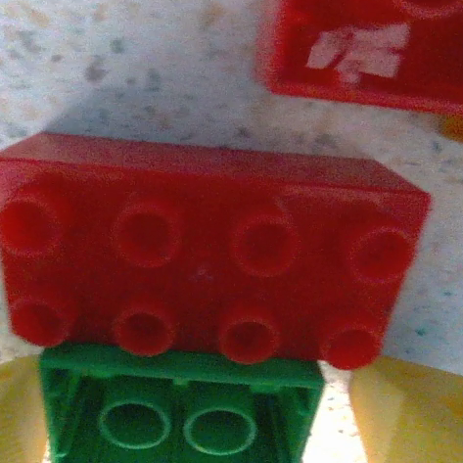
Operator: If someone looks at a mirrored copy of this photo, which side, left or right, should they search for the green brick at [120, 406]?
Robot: right
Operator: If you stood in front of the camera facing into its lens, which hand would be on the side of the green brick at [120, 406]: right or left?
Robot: right
